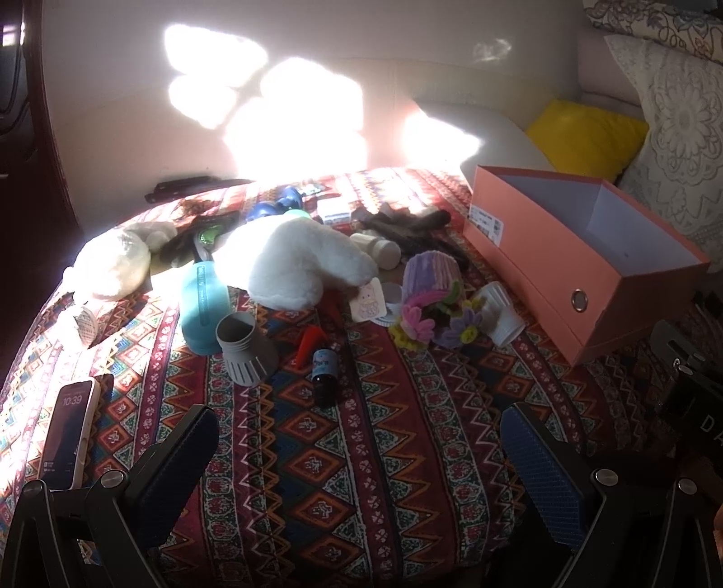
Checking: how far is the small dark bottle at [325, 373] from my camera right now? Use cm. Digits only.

30.3

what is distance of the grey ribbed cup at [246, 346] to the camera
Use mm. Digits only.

293

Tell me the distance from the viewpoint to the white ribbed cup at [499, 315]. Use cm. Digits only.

34.1

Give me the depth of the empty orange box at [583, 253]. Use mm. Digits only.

292

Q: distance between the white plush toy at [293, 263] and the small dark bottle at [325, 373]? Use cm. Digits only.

12.3

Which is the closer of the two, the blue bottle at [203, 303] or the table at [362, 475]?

table

